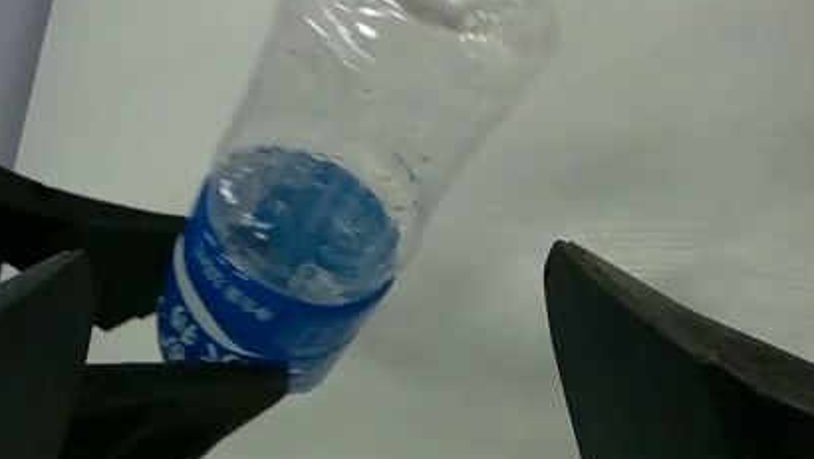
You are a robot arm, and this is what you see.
The side offset from the fingertips to the bottle works out to 0.007 m to the right.
Judging by eye, the bottle is 0.216 m from the camera.
